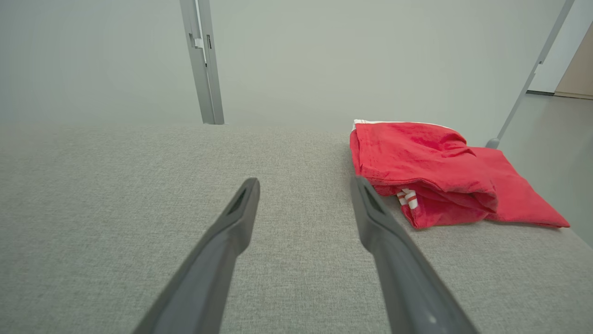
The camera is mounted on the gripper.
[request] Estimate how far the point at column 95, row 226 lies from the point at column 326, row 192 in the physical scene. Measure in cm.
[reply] Best guess: 24.6 cm.
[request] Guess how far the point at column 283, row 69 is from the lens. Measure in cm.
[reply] About 67.6 cm from the camera.
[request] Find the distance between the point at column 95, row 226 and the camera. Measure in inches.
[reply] About 8.7 in from the camera.
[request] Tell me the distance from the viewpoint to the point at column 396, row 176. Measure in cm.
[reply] Maybe 23.7 cm.
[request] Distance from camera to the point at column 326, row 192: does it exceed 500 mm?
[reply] no
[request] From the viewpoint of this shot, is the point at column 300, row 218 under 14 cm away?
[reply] no
